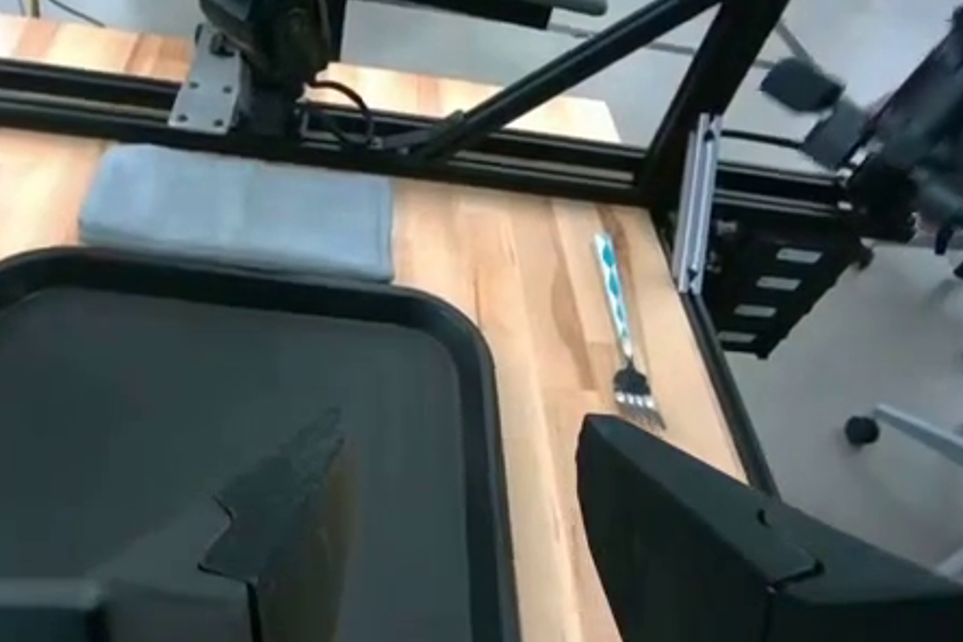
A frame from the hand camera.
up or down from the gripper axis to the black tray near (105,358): down
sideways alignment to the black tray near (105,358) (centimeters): left: 20.4
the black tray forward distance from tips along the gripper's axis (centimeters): 32.0
